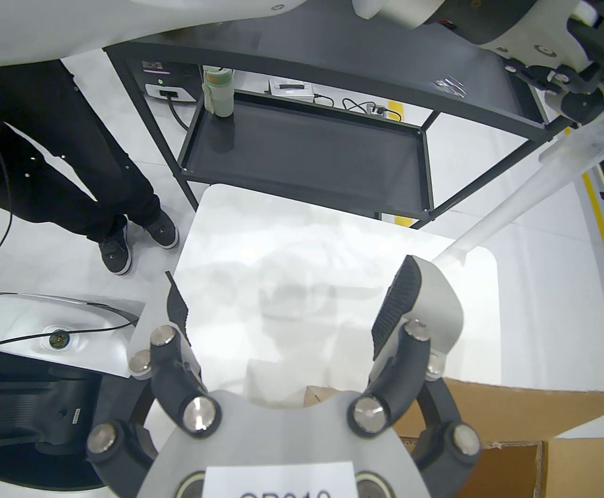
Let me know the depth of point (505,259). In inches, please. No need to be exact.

46 in

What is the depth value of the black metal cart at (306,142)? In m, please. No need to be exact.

0.73 m

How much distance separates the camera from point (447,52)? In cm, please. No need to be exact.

43 cm

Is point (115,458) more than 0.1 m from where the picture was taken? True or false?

false

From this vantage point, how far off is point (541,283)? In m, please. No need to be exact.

1.15 m

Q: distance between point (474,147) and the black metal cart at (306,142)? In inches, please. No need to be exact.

55 in

